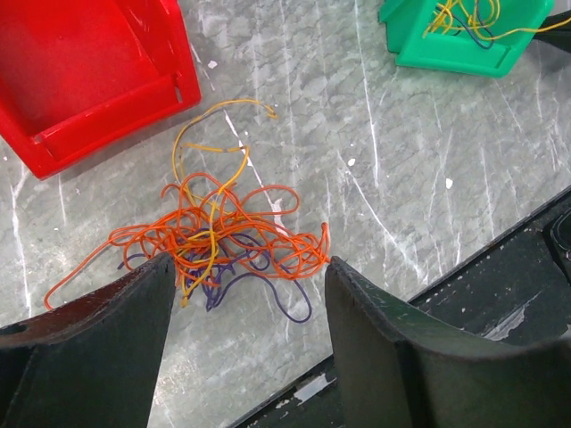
- The small green plastic bin at (449, 53) is where the red bin at (73, 70) has to end up. Which way does it move, left or right?
- Right.
- If the gripper moves 69 millimeters forward, will its fingertips overshoot the red bin at (73, 70)?
- No.
